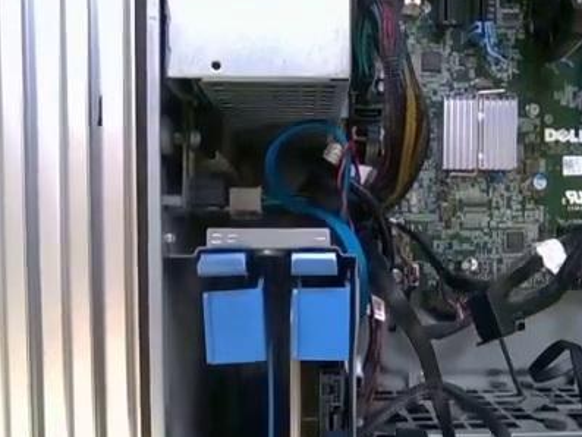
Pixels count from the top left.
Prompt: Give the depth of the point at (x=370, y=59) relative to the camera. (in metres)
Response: approx. 0.318 meters

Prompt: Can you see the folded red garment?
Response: no

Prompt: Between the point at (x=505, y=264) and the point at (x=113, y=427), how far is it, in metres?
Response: approx. 0.266 meters

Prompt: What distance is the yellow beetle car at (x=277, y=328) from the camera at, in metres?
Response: not found

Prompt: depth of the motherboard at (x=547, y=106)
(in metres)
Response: approx. 0.343 meters

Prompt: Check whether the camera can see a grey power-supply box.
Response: yes

